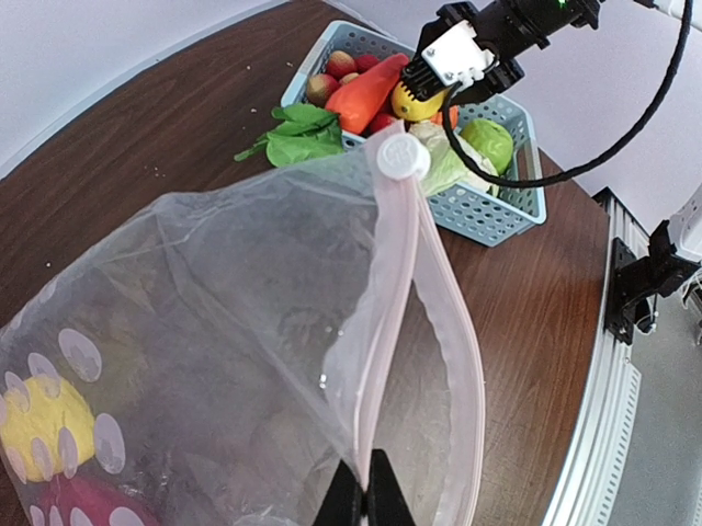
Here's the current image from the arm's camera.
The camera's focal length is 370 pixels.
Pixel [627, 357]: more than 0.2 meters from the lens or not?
yes
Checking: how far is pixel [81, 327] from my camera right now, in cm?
about 25 centimeters
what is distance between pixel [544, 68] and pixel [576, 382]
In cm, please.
about 50 centimeters
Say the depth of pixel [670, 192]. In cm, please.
about 53 centimeters
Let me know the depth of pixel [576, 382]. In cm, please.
about 40 centimeters
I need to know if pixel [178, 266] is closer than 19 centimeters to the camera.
no
